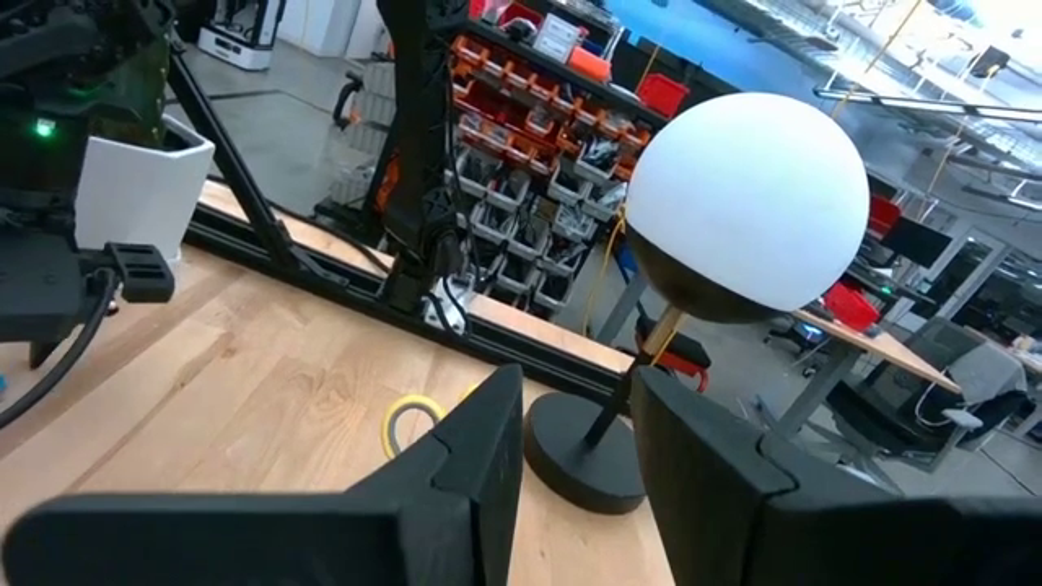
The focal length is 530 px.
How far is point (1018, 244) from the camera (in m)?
4.61
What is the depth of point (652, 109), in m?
2.10
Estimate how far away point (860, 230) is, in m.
0.41
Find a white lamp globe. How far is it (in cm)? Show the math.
Position in the image: (746, 201)
Edge pixels: (627, 207), (868, 207)
Apparent size = 868 - 627 = 241 px
Physical size ≈ 18.4 cm
Distance from the camera = focal length * physical size / apparent size = 530 * 18.4 / 241 = 40.5 cm
